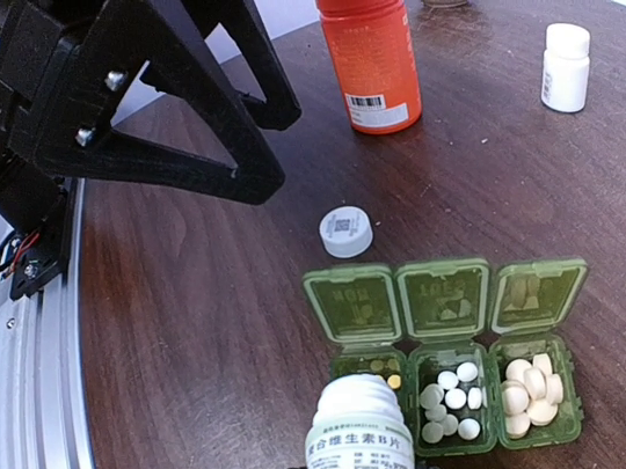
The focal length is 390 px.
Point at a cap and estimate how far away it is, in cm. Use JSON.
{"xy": [347, 236], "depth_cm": 19.3}
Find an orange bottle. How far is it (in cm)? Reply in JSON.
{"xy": [368, 31], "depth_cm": 19.5}
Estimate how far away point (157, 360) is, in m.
0.186
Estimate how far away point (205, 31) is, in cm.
13.9
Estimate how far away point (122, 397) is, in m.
0.176
